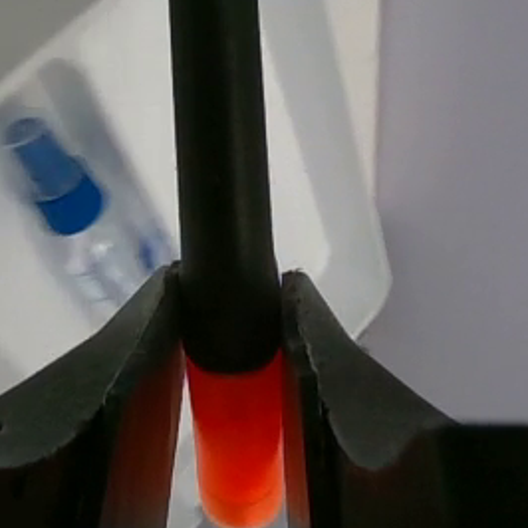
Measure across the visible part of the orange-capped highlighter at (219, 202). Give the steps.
Actual size ~ 1.4 cm
Endpoints: (180, 204), (269, 200)
Apparent size = sqrt((269 - 180)**2 + (204 - 200)**2) = 89 px
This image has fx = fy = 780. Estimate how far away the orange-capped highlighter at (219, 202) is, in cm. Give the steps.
Depth = focal length * actual size / apparent size = 780 * 1.4 / 89 = 12.3 cm
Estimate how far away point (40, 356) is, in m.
0.300
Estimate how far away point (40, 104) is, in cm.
25.2
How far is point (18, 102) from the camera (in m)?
0.245
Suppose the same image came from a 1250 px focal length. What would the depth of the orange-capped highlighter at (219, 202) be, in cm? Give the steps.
Depth = focal length * actual size / apparent size = 1250 * 1.4 / 89 = 19.7 cm
